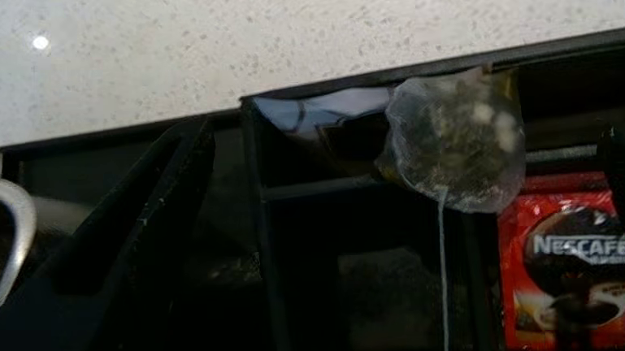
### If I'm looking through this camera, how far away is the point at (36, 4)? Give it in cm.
37.7 cm.

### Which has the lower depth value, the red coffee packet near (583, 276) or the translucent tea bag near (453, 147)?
The translucent tea bag.

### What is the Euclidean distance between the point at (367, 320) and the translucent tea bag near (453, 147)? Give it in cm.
12.9 cm.

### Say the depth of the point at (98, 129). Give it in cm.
34.4 cm.

